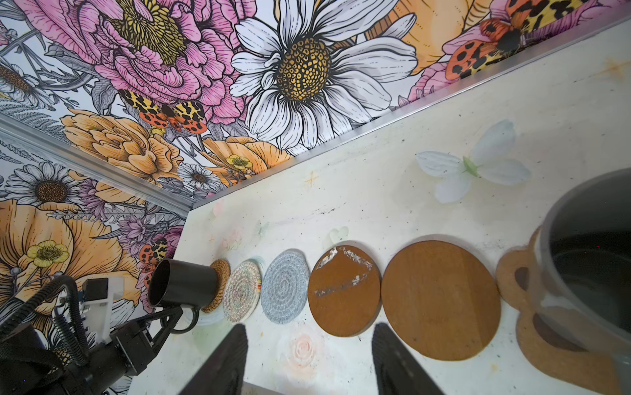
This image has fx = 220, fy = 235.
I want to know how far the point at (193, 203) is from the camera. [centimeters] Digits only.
80.6
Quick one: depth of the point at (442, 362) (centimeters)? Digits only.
21.5
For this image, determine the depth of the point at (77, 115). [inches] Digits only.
18.9
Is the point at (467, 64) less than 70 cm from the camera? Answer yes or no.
yes
